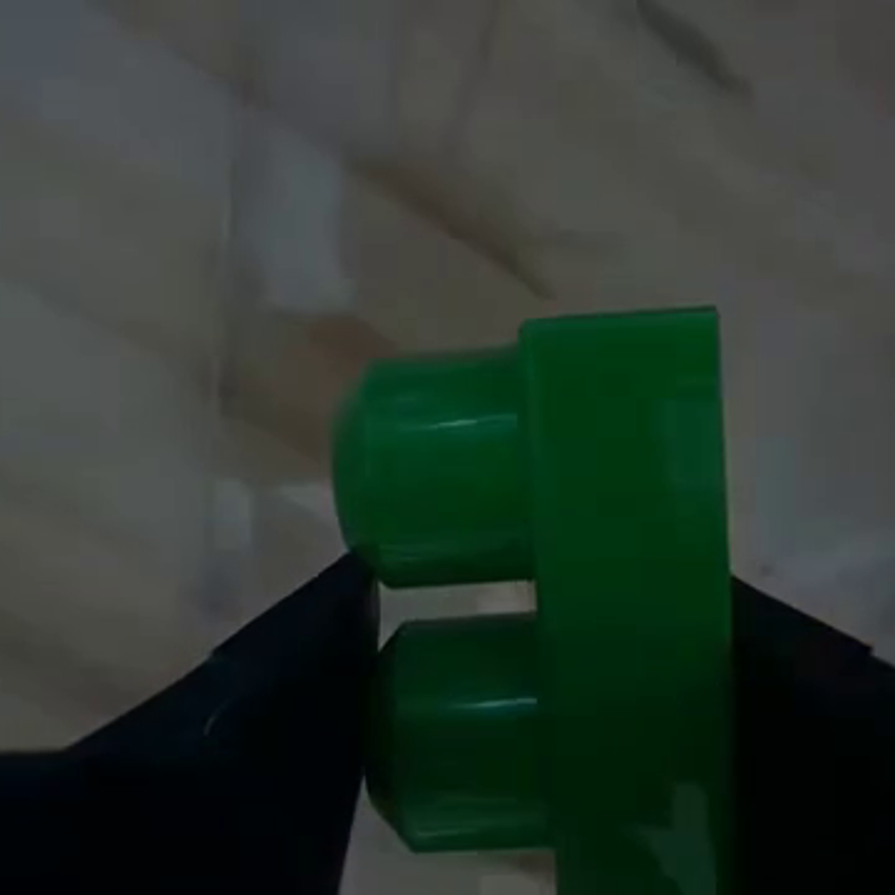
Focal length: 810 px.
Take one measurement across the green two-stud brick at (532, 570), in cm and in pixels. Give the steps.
Actual size ≈ 5.7 cm
Opposite edges: (522, 326), (544, 848)
Size in pixels = √((544 − 522)² + (848 − 326)²) = 522 px
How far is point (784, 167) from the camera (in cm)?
15.3
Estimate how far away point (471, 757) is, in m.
0.09
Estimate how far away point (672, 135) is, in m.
0.15
